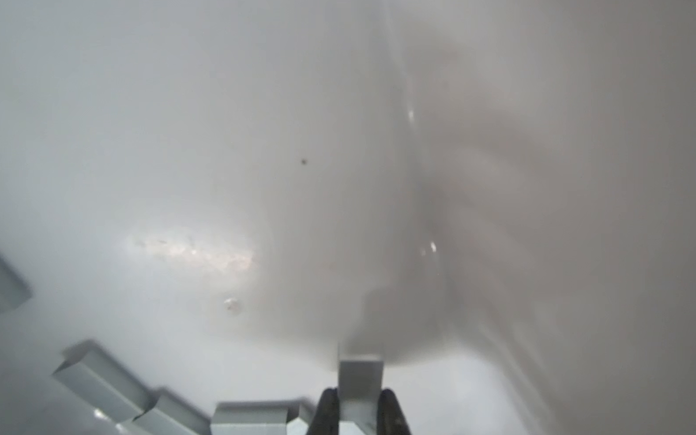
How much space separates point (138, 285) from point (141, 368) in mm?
34

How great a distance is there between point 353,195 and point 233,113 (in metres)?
0.033

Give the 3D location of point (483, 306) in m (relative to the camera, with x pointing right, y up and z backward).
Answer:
(0.044, -0.027, -0.095)

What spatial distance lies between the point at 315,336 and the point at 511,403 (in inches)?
3.36

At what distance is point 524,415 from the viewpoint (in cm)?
11.9

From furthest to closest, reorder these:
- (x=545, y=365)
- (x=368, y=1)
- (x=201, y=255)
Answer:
(x=545, y=365) → (x=201, y=255) → (x=368, y=1)

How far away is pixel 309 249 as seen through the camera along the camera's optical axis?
85 millimetres

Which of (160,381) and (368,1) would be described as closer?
(368,1)

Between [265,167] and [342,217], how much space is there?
23 mm

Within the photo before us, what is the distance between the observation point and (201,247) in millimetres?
82

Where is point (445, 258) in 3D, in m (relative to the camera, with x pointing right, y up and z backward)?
(0.029, -0.012, -0.087)

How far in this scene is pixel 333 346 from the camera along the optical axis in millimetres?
100

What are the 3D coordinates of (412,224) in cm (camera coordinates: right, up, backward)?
(1.8, -0.2, -8.3)

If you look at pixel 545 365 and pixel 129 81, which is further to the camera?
pixel 545 365

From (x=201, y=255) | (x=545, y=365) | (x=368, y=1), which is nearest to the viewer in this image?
(x=368, y=1)

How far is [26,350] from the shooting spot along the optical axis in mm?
91

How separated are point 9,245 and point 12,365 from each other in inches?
1.53

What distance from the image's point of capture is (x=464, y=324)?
9.8 cm

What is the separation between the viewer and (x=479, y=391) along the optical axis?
11.2 centimetres

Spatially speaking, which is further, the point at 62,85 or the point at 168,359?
the point at 168,359

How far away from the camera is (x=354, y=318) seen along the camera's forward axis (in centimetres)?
9.6

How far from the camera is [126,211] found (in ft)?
0.250

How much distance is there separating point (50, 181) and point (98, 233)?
0.015m
